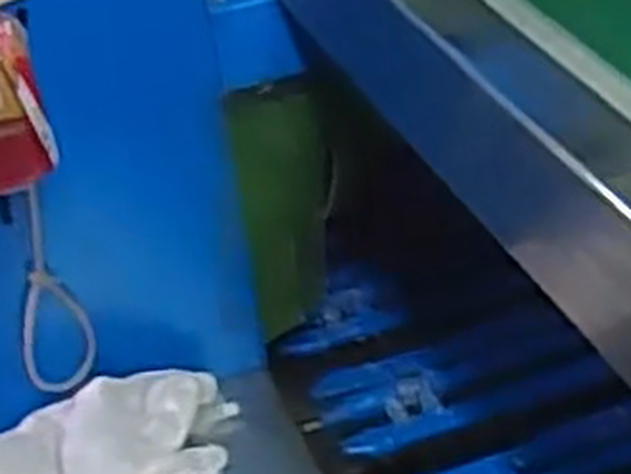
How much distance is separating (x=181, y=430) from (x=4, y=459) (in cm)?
12.5

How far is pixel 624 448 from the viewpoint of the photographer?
0.903 m

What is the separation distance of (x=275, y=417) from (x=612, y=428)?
0.865 ft

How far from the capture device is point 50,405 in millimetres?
894

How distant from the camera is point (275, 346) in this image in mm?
1020

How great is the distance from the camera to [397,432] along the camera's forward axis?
0.944m

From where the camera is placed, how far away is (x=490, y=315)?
3.387 ft

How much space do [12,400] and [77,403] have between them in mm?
46

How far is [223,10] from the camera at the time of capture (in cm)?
81.4

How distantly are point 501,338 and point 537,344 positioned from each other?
3.3 centimetres

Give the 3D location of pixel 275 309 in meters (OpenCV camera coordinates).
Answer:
(-0.032, 0.059, 0.981)

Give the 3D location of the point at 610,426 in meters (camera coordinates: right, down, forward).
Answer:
(0.228, 0.146, 0.918)

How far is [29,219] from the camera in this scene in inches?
32.58

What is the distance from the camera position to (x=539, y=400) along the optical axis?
951 millimetres

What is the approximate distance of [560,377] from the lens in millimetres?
963

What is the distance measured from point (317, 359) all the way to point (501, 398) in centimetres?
15.7

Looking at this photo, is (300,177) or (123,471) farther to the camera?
(300,177)

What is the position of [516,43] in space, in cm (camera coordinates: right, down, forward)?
(9.3, -8.8, 56.4)

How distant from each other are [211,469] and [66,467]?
102 mm

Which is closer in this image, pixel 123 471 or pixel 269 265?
pixel 123 471
